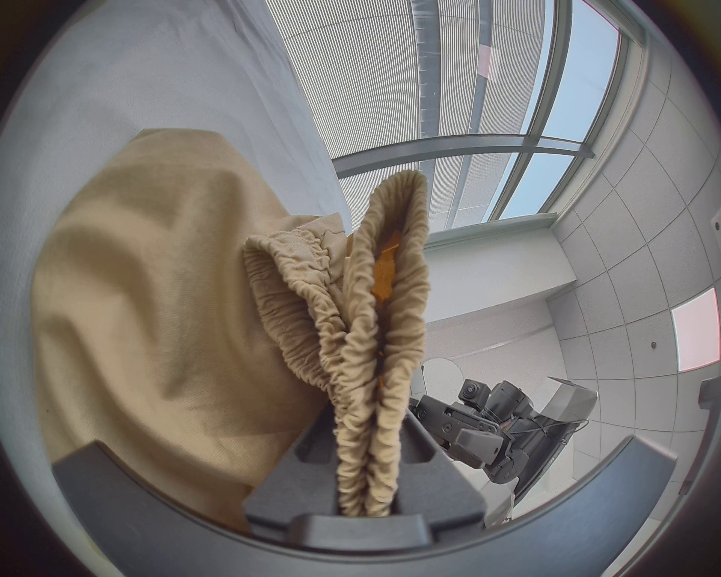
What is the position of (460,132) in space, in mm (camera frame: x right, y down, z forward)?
(727, -1132, 1079)

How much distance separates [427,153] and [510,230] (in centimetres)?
151.8

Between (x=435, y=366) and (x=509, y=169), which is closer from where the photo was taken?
(x=509, y=169)

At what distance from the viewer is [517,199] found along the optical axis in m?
1.688

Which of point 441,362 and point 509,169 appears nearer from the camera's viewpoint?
point 509,169

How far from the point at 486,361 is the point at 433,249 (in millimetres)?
1713

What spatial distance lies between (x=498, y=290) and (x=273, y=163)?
7.320 feet

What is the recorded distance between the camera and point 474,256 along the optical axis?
1928mm

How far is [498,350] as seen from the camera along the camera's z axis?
2.256 metres

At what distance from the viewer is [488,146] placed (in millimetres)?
1035

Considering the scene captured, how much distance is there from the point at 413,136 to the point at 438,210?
2.711 feet

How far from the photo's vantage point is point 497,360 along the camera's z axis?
222.8 centimetres

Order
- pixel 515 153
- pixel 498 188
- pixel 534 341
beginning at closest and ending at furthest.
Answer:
pixel 515 153, pixel 498 188, pixel 534 341

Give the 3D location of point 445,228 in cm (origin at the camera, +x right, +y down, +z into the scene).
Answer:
(97.3, -68.4, 206.8)

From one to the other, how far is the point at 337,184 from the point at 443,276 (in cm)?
142.7

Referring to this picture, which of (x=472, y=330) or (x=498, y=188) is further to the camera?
(x=472, y=330)

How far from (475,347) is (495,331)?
375 millimetres

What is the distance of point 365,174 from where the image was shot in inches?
50.36

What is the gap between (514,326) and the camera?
2285 millimetres

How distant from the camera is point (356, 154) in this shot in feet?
3.883

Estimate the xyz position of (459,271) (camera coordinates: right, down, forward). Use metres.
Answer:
(1.052, -0.181, 1.932)

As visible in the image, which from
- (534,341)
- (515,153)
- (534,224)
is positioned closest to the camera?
(515,153)

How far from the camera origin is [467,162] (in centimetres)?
127.6
